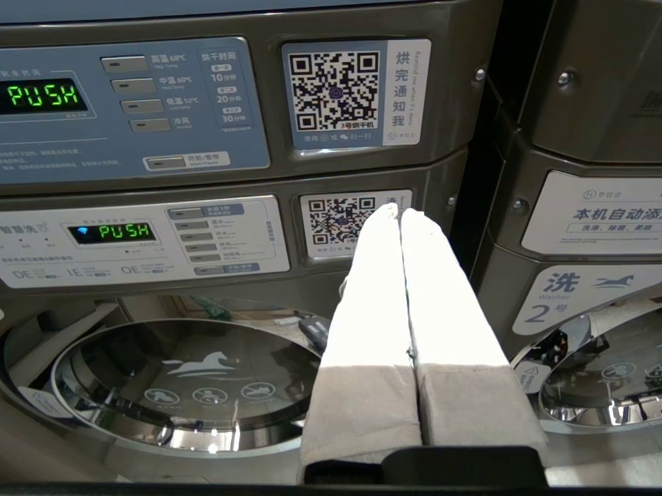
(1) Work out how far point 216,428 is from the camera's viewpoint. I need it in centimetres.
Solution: about 82.0cm
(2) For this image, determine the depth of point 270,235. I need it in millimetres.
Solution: about 431mm
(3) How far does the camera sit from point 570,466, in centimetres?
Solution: about 112.2cm
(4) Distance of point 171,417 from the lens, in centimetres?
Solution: about 79.0cm
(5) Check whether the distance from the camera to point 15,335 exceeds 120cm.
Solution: no
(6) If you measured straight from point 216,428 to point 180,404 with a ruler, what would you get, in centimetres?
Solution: about 10.2cm
